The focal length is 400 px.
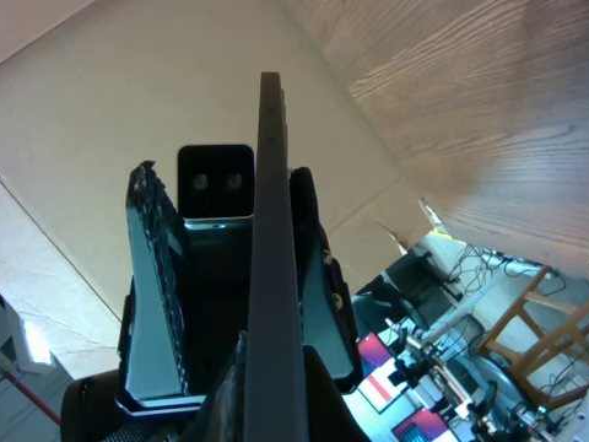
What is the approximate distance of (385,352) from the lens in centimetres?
341.2

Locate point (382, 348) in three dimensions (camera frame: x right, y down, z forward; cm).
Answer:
(75.0, 108.8, 342.8)

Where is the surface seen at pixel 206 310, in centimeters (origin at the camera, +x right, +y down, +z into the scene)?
(-3.8, 3.9, 17.3)

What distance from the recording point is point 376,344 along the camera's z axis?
3447 millimetres

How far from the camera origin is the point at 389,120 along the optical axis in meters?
0.775

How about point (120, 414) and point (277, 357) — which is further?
point (120, 414)

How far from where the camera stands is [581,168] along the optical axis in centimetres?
46.2

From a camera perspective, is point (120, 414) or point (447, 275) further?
point (447, 275)

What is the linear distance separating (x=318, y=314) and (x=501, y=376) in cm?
223.9

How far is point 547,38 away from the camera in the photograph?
386 millimetres

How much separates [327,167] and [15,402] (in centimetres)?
264.5

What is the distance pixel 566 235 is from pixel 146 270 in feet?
2.037

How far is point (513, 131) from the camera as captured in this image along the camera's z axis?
51.3 centimetres

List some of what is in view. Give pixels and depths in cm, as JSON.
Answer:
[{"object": "phone", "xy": [216, 182], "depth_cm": 20.9}]

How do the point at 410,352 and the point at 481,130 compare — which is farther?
the point at 410,352

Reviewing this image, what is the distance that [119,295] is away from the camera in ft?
2.601

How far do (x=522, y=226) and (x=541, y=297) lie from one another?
1.908 metres

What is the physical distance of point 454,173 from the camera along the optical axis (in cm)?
70.5
